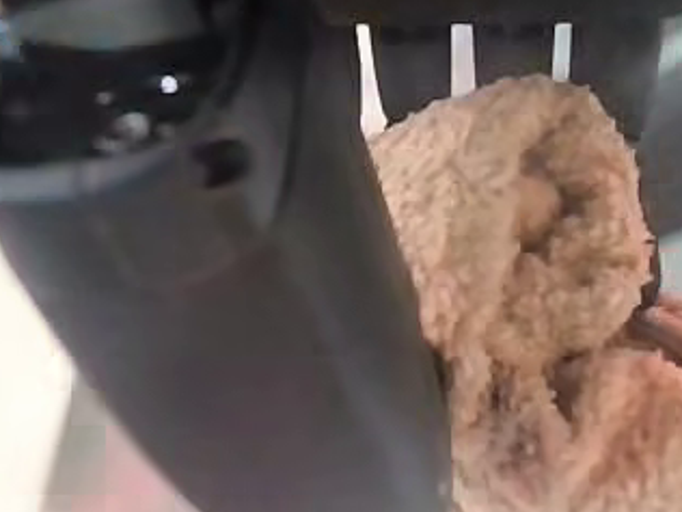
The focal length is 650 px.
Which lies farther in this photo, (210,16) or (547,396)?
(547,396)

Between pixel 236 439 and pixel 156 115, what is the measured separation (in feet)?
0.116

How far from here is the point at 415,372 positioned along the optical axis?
0.248 feet

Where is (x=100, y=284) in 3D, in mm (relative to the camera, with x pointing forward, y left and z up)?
(60, 20, -2)

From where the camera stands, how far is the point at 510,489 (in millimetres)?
85

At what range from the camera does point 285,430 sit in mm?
71

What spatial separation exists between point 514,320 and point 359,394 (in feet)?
0.086

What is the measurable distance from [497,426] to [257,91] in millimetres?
54

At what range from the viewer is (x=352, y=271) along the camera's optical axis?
6.4 cm

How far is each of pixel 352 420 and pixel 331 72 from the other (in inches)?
1.43

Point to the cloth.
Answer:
(570, 316)

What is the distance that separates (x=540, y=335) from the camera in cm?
8.4

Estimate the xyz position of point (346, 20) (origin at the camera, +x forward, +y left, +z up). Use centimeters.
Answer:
(6.7, -0.1, 2.5)

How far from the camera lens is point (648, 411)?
8.4 cm

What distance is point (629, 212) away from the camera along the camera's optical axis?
0.275ft

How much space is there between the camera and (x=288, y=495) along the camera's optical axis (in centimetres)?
7.8

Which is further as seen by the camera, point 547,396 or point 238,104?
point 547,396
